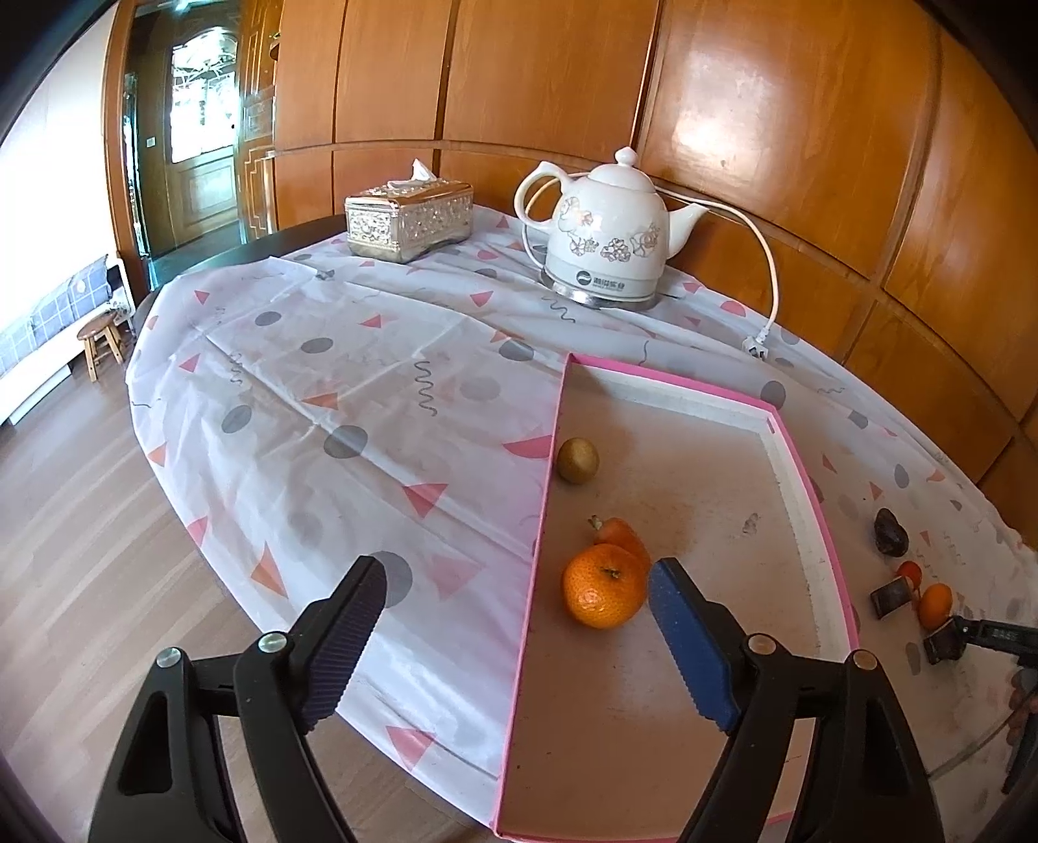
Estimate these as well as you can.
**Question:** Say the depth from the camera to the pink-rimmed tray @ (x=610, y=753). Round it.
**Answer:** Around 13 cm

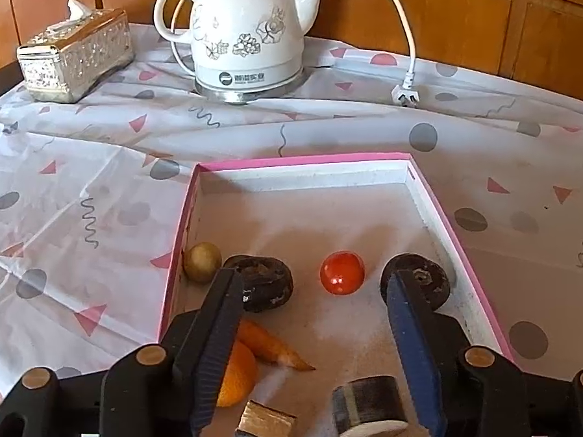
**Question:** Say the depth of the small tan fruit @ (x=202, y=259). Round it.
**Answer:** Around 25 cm

